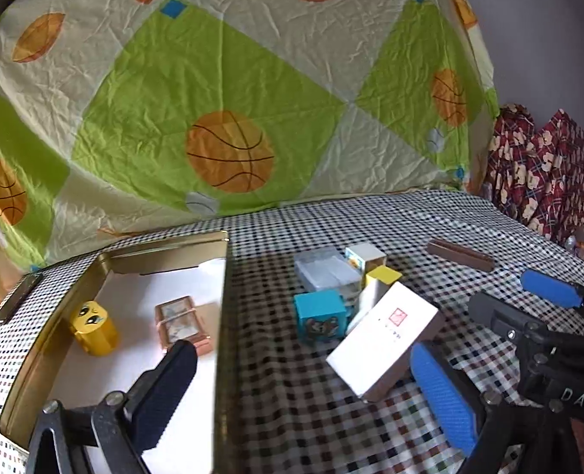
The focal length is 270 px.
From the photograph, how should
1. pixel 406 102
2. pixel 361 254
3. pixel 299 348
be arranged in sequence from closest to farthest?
pixel 299 348
pixel 361 254
pixel 406 102

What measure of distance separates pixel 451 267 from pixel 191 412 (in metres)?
0.333

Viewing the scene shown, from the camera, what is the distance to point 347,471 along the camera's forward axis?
105mm

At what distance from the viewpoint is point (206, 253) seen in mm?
328

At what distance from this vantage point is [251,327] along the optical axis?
0.756ft

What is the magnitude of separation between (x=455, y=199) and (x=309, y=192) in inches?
13.36

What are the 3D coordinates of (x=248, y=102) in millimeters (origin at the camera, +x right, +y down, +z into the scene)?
(-77, -240, 418)

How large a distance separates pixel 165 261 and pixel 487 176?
896 millimetres

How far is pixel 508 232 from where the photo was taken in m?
0.385

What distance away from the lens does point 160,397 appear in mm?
70

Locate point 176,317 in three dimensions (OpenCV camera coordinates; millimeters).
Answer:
(-107, 72, 217)

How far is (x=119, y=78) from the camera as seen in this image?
0.319 meters

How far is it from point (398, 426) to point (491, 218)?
20.60 inches

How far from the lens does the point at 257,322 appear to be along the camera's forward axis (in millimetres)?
239

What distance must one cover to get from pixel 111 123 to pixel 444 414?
0.534 m

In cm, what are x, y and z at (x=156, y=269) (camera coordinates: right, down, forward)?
(-18.6, 4.0, 32.5)

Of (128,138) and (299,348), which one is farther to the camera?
(128,138)

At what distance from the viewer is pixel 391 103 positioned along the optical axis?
495 mm

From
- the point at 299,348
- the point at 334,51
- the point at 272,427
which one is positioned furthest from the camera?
the point at 334,51

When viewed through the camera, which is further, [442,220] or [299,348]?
[442,220]

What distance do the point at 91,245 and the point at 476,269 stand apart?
674 millimetres

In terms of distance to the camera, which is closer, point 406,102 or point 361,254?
point 361,254

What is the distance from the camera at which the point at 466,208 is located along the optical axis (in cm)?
49.8
